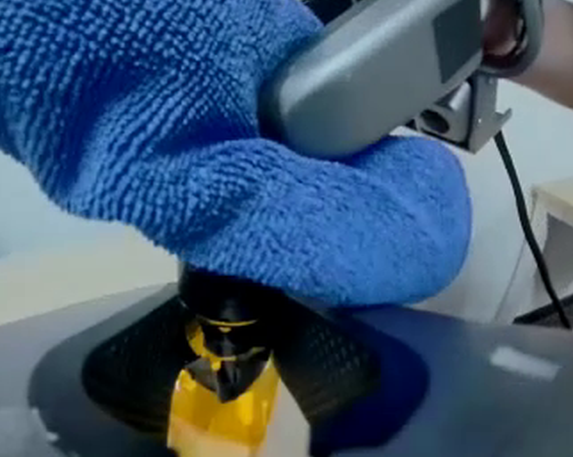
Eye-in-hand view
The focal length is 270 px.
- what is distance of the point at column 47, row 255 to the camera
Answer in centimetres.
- Looks like 56.2 centimetres.
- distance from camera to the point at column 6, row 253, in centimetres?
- 84.6 centimetres.
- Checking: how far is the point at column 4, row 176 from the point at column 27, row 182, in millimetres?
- That's roughly 136 millimetres.
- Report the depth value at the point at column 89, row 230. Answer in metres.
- Around 0.793 metres.
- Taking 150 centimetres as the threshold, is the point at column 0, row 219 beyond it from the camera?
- no
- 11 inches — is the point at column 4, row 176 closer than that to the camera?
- no
